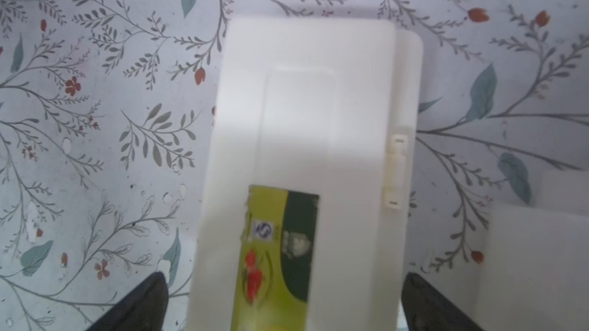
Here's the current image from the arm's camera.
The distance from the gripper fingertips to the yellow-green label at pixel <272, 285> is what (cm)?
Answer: approx 0.7cm
